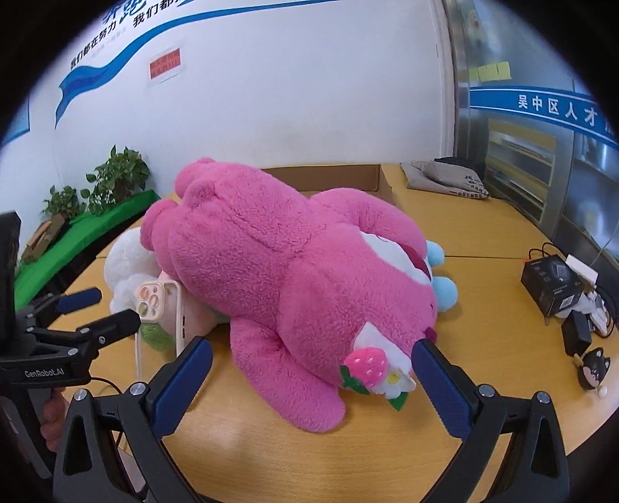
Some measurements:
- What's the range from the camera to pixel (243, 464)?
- 16.2cm.
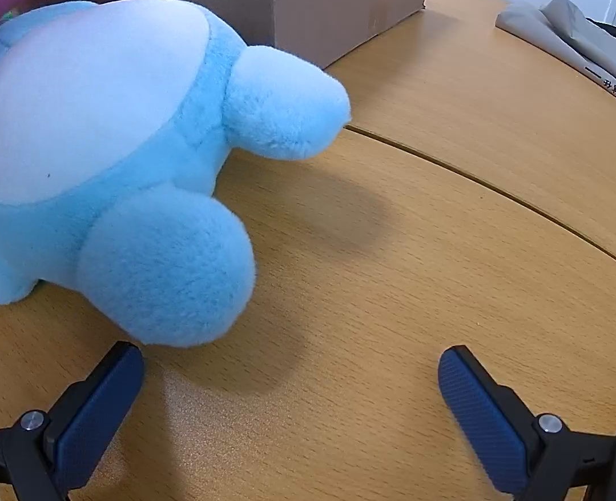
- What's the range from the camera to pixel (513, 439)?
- 6.3cm.
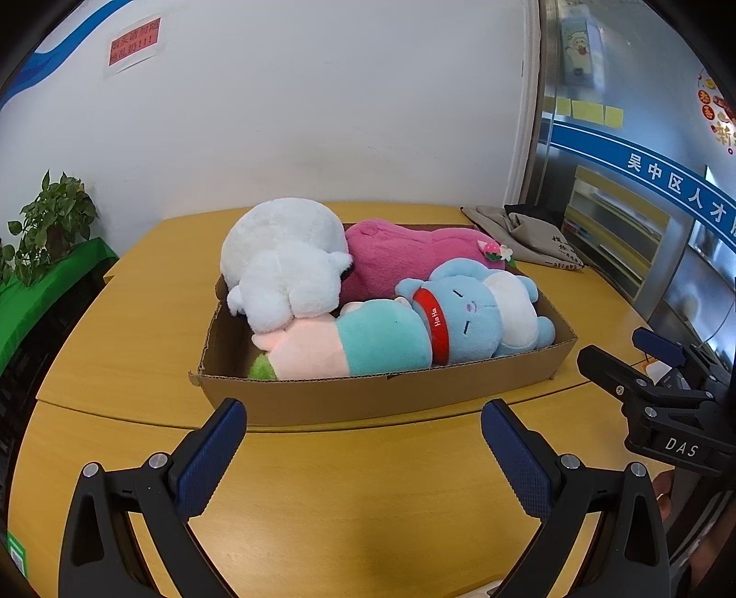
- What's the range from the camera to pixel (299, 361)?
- 25.2cm.
